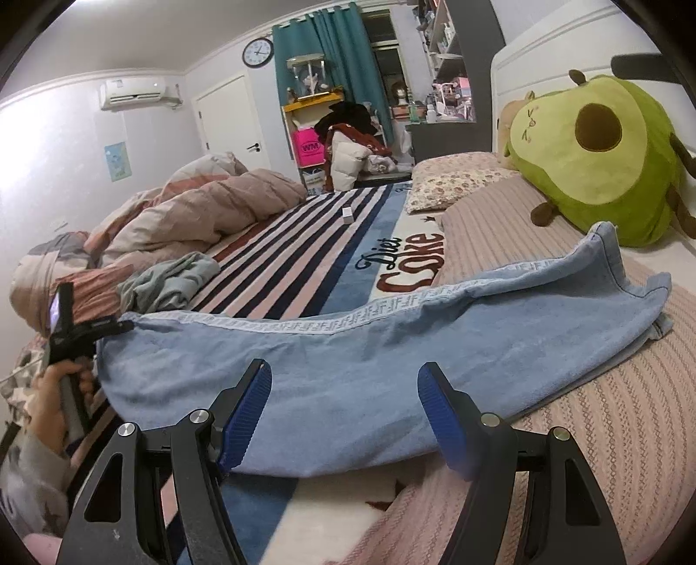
So which is further, the spot at (195, 487) or the striped blanket seen at (305, 244)?
Answer: the striped blanket seen at (305, 244)
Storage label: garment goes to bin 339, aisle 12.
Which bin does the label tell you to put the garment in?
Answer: Bin 339
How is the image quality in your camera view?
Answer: The room is brightly lit and the view is mostly clear, with wide-angle distortion and dark corners.
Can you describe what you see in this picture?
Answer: A bedroom with a bed covered in striped and pink bedding, a pair of blue jeans laid across it, a green avocado plush against the headboard, and a hand on the left holding another gripper device.
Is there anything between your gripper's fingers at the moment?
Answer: No, your fingers are open and not gripping anything, with light-blue denim laid out just beyond them.
So how far away from us is the spot at (464, 373) in this picture? Measure in centimetres.
Answer: about 16 cm
